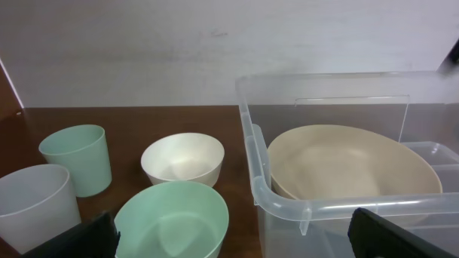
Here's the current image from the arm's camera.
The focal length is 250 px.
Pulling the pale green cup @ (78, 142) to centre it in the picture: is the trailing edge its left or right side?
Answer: Left.
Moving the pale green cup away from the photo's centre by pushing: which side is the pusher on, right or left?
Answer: Right.
